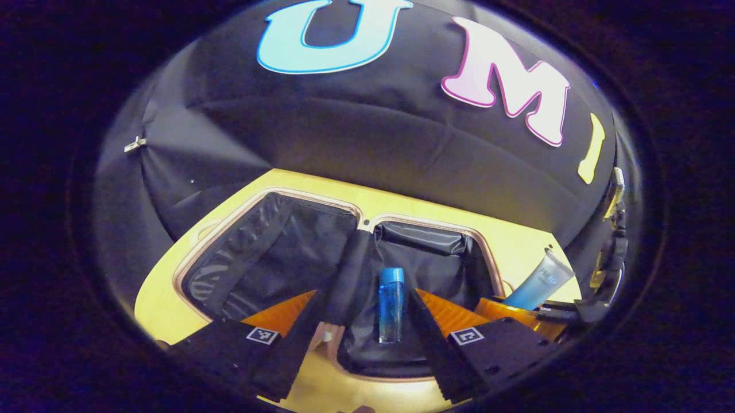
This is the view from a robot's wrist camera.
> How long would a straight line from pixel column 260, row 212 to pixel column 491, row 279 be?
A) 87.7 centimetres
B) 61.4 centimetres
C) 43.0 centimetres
C
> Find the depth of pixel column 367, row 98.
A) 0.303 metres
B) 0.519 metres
A
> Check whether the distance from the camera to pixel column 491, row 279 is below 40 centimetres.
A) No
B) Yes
B
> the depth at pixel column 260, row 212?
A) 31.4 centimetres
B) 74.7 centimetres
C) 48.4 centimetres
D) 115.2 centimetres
A
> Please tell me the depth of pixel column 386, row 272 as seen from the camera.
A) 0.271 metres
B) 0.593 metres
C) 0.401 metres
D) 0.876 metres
A
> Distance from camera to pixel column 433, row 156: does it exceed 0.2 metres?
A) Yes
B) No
A
